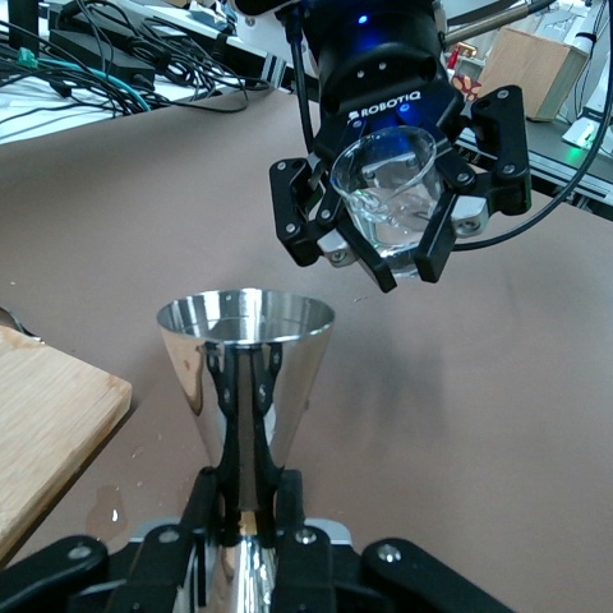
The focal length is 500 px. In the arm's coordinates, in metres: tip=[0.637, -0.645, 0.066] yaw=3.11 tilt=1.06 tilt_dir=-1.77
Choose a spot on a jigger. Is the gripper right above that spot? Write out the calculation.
Jigger: at (245, 348)
Spot straight below the gripper: (249, 499)
Error right in the picture ≈ -0.018 m
Error up in the picture ≈ -0.006 m (as if seen from straight overhead; perspective puts the point's pixel above the landing spot)
Picture right, in the arm's axes = (cos(yaw), sin(yaw)) = (cos(3.11), sin(3.11)) = (-1.000, 0.032)
Picture up, in the arm's axes = (-sin(yaw), cos(yaw)) = (-0.032, -1.000)
Move = error right × picture right + error up × picture up = -0.018 × (-1.000, 0.032) + (-0.006) × (-0.032, -1.000) = (0.018, 0.005) m
Goal = tip + move = (0.637, -0.645) + (0.018, 0.005) = (0.655, -0.640) m
Distance to move = √(0.018² + 0.005²) = 0.019 m
Lined up (within 0.02 m)? 0.019 < 0.02, so yes
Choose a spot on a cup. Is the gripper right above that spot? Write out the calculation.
Cup: at (385, 178)
Spot straight below the gripper: (249, 499)
Error right in the picture ≈ 0.048 m
Error up in the picture ≈ 0.149 m
Picture right, in the arm's axes = (cos(yaw), sin(yaw)) = (cos(3.11), sin(3.11)) = (-1.000, 0.032)
Picture up, in the arm's axes = (-sin(yaw), cos(yaw)) = (-0.032, -1.000)
Move = error right × picture right + error up × picture up = 0.048 × (-1.000, 0.032) + 0.149 × (-0.032, -1.000) = (-0.053, -0.147) m
Goal = tip + move = (0.637, -0.645) + (-0.053, -0.147) = (0.584, -0.792) m
Distance to move = √((-0.053)² + (-0.147)²) = 0.156 m
Lined up (within 0.02 m)? 0.156 ≥ 0.02, so no
